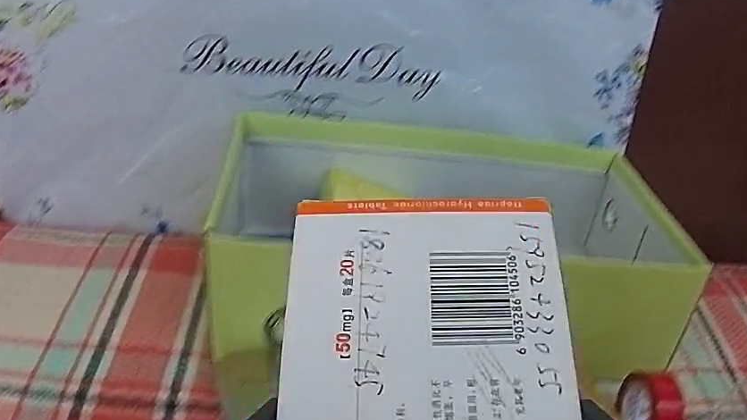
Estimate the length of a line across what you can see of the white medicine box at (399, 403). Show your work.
Actual size ≈ 6.1 cm
Edges: (278, 403), (579, 403)
Size in pixels = 579 - 278 = 301 px
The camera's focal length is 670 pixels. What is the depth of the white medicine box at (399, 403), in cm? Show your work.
Distance = focal length * actual size / size in pixels = 670 * 6.1 / 301 = 13.6 cm
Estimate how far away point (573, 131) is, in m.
0.487
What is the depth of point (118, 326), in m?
0.365
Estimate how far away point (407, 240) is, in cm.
15.7
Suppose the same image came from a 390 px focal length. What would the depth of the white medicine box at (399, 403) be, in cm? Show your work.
Distance = focal length * actual size / size in pixels = 390 * 6.1 / 301 = 7.9 cm
